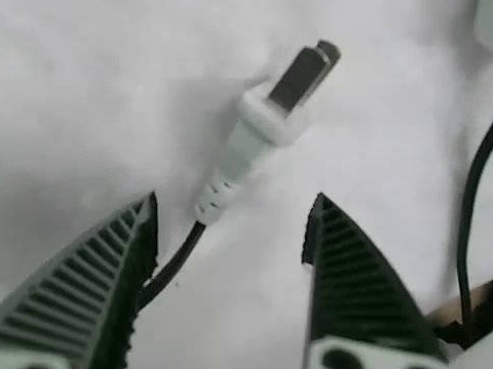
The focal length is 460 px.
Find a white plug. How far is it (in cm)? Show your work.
Position in the image: (271, 121)
Edges: (238, 106), (280, 147)
Span in the image = √((280 − 238)² + (147 − 106)²) = 59 px
True span ≈ 1.4 cm
Depth = focal length × true span / span in the image = 460 × 1.4 / 59 = 10.9 cm
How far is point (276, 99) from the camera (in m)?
0.106
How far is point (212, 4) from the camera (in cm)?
9.9
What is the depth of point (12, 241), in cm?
12.3
